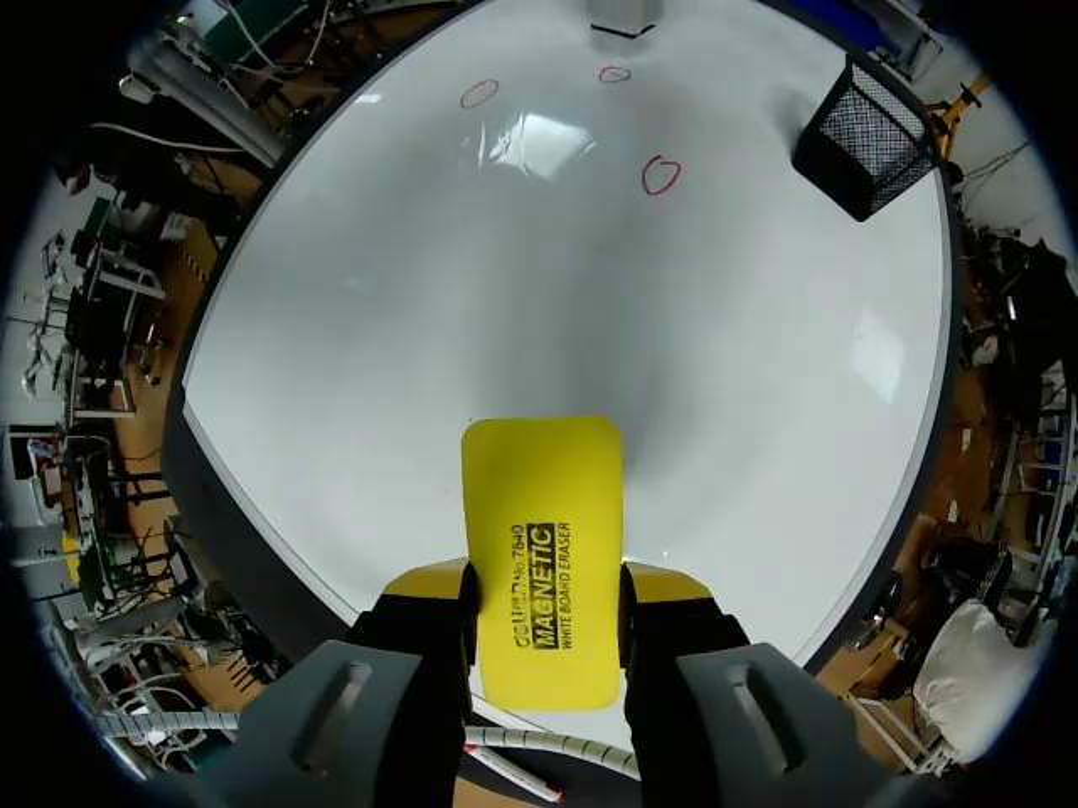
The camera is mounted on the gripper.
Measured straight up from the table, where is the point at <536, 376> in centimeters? It's 0.0 centimeters up.
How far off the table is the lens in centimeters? The camera is at 17.7 centimeters.
